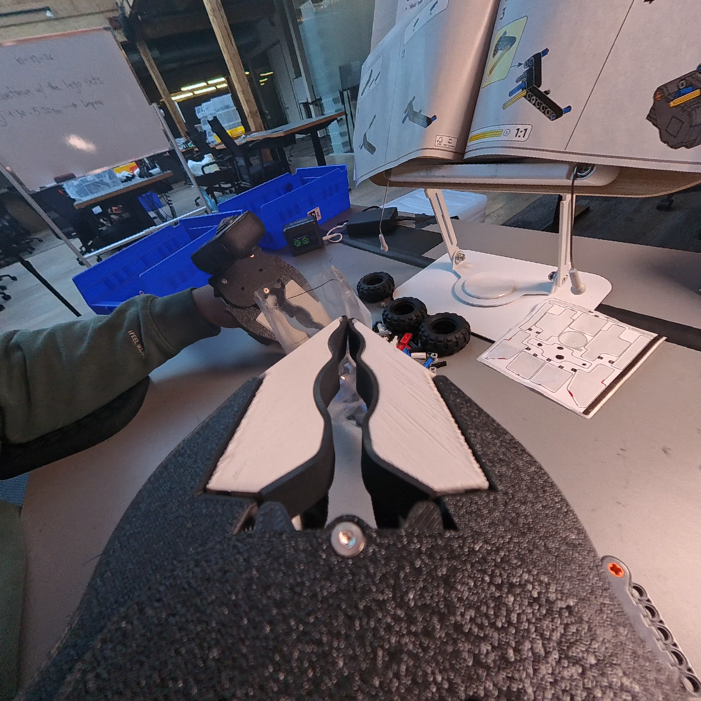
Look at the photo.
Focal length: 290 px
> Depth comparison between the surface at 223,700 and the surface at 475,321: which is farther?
The surface at 475,321
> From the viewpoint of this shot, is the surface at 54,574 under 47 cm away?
Yes
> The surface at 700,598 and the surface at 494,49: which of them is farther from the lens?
The surface at 494,49
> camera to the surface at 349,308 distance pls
15.7 cm
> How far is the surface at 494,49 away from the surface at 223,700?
36.1 cm
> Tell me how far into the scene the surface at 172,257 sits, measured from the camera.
51.1 cm
